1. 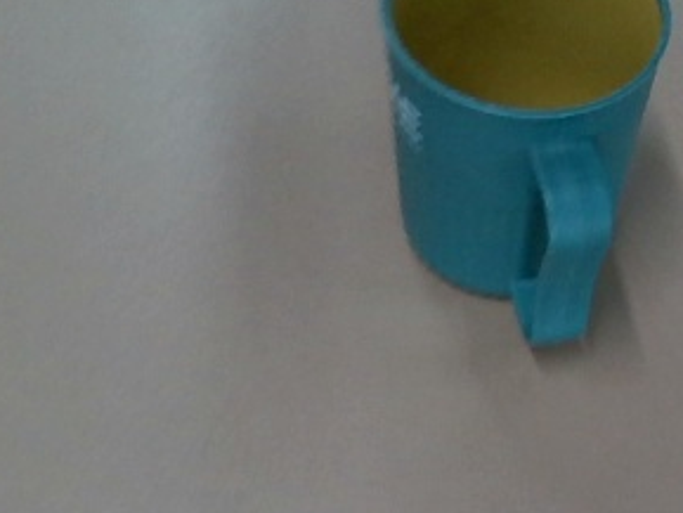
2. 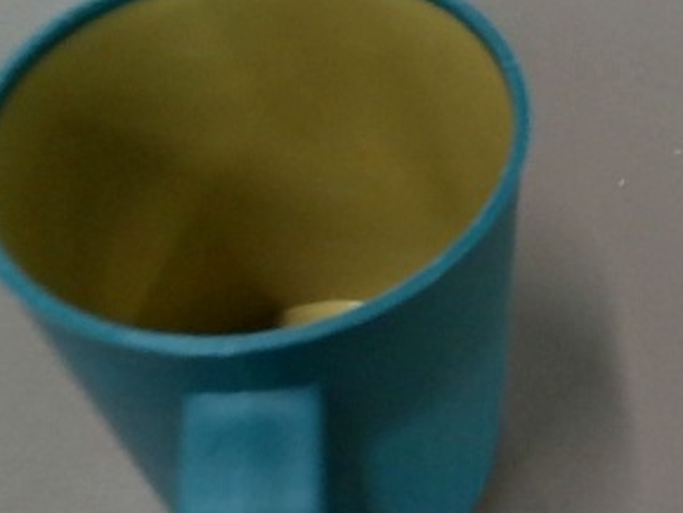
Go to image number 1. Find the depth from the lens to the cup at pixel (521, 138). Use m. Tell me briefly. It's about 0.242 meters away.
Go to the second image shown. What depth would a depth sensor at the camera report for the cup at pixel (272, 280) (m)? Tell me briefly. Its depth is about 0.212 meters.
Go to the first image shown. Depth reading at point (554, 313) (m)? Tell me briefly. Roughly 0.267 meters.
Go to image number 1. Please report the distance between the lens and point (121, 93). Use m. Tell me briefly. It's about 0.382 meters away.
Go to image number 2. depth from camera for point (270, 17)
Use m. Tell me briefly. The camera is 0.166 meters from point (270, 17).
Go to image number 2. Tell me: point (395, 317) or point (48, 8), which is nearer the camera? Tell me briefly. Should be point (395, 317).
